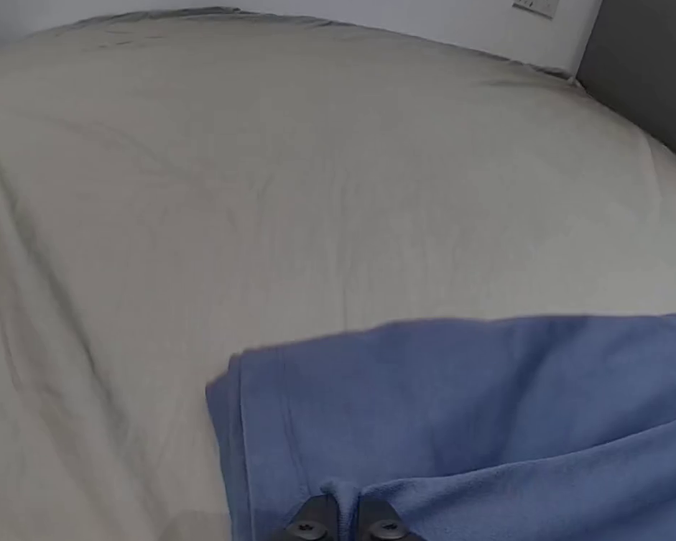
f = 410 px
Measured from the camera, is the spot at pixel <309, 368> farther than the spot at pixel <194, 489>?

Yes.

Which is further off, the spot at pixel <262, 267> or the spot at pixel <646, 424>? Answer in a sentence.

I think the spot at pixel <262, 267>.

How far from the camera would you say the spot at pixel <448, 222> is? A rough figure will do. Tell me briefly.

Looks like 33 cm.

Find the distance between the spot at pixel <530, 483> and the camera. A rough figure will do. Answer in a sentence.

The depth is 14 cm.

